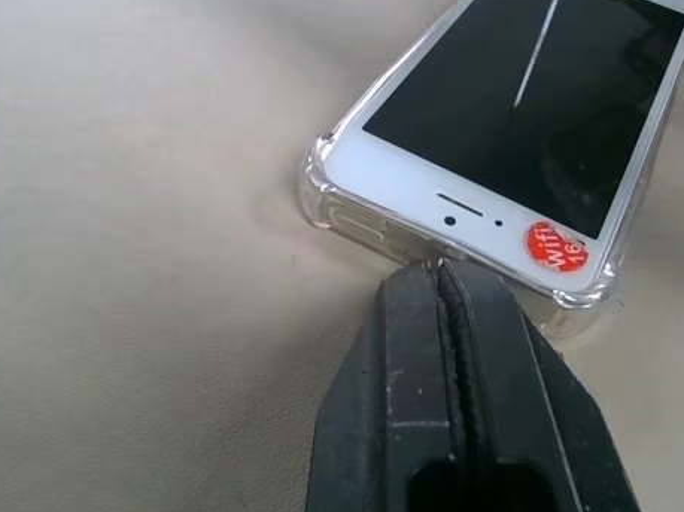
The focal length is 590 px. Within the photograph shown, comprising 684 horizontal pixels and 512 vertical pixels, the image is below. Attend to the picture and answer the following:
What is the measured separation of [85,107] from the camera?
12.2 centimetres

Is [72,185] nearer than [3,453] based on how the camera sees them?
No

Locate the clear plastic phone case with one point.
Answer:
[331, 203]

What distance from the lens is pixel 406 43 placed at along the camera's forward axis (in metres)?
0.142

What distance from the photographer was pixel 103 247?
0.339ft

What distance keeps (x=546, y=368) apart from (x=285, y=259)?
2.08 inches

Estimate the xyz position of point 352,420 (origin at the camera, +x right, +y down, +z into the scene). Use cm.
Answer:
(0.1, 1.9, 6.8)

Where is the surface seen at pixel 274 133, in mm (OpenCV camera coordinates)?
(-13, -25, 121)

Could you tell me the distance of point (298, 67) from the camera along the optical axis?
13.3 centimetres

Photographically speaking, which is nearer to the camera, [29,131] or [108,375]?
[108,375]

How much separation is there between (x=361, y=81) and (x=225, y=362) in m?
0.071

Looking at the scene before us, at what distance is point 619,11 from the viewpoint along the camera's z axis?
14.6 centimetres

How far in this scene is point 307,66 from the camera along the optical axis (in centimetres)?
13.4

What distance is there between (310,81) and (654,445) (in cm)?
9.9

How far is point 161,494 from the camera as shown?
8.1 centimetres

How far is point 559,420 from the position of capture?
5.9cm

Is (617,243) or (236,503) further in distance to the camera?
(617,243)
